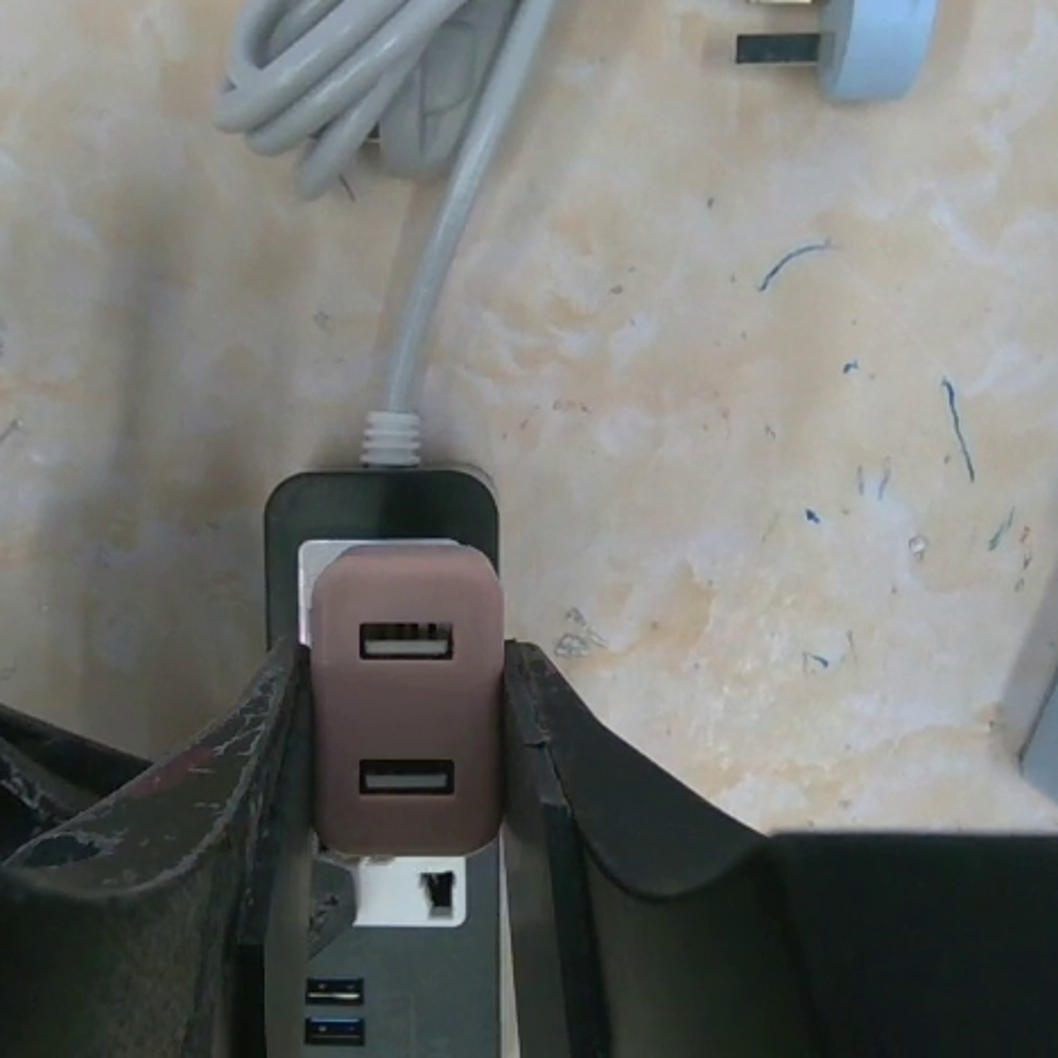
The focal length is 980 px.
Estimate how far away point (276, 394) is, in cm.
23.0
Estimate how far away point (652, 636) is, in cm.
23.1
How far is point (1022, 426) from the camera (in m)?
0.224
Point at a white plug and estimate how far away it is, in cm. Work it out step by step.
Position in the image: (866, 53)
Endpoints: (742, 37), (930, 37)
Apparent span = 930 - 742 = 188 px
Real span: about 3.8 cm
Distance = focal length * real span / apparent span = 980 * 3.8 / 188 = 19.8 cm
